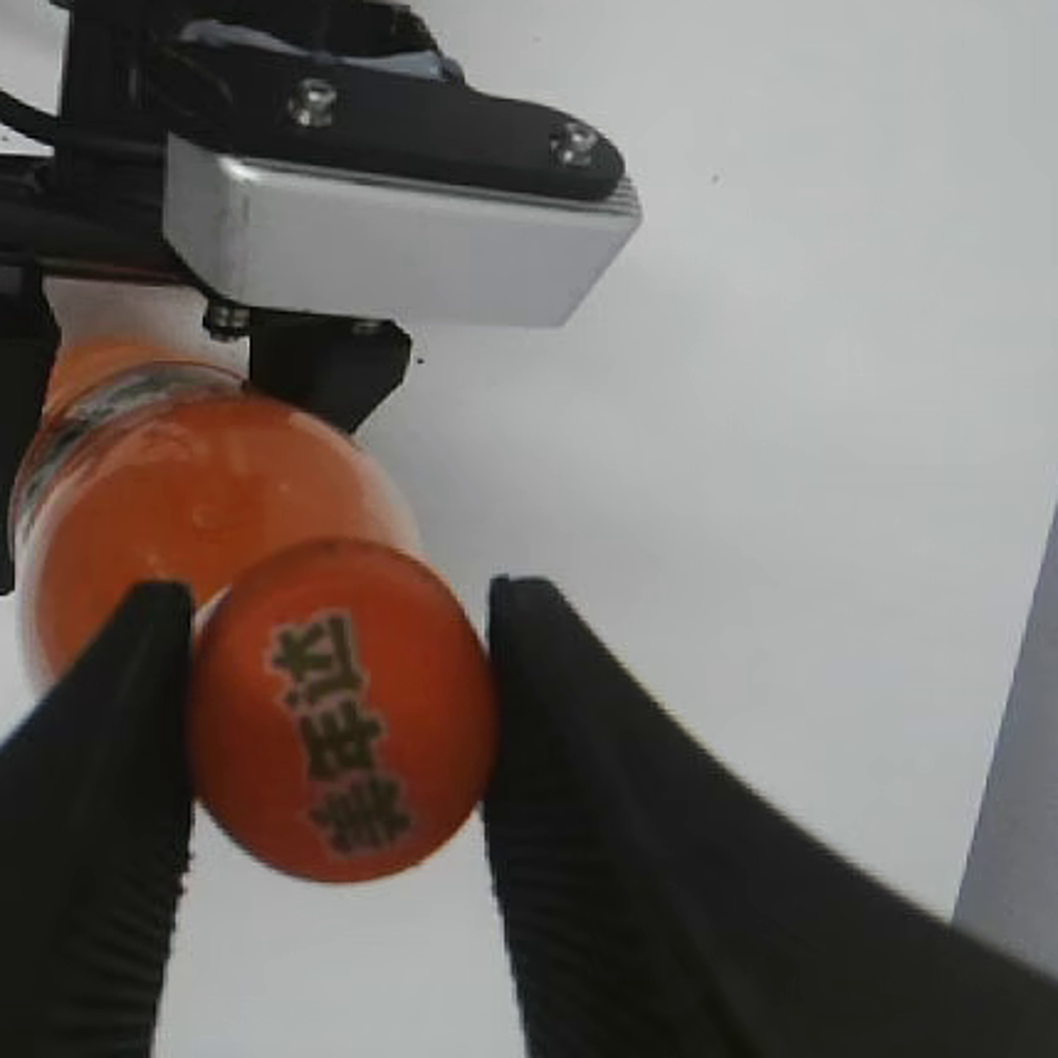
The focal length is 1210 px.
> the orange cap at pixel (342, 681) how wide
Probably around 2.7 cm.
